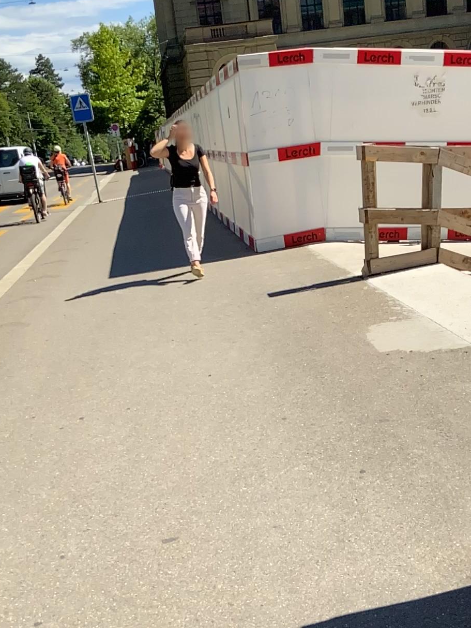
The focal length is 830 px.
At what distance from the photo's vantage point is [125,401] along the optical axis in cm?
445

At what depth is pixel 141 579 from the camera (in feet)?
8.74

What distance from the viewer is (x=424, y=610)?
2.27 meters

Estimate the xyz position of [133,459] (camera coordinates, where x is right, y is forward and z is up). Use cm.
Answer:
(-45, 366, -65)

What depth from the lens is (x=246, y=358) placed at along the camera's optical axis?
16.2ft

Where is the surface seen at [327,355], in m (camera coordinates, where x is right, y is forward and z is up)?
(0.54, 4.79, -0.24)

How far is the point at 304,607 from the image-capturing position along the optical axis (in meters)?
2.38

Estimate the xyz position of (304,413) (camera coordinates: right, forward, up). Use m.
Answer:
(0.33, 3.95, -0.48)

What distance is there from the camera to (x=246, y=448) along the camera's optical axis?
3.62 m

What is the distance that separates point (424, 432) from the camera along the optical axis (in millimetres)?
3507

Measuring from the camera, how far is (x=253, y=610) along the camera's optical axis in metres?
2.39

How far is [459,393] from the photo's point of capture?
3.90 m
